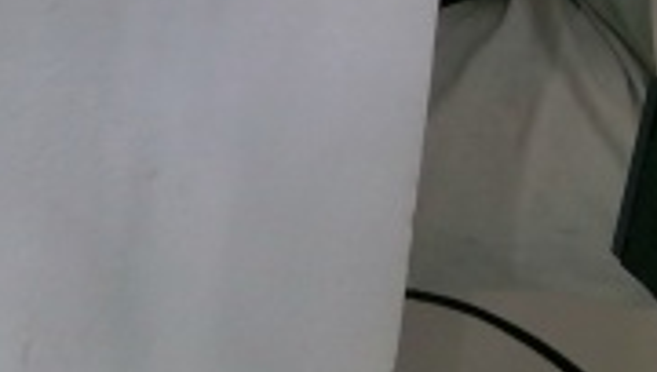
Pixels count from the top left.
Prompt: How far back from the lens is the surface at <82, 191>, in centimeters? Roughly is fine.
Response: 25

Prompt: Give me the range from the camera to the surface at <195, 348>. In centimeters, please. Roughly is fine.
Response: 27

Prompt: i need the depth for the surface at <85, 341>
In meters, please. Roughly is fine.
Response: 0.26

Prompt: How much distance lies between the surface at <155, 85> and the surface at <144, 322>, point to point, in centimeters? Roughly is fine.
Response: 8

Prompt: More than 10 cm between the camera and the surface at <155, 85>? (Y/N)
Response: Y

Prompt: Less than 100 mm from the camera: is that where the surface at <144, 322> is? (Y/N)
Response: N

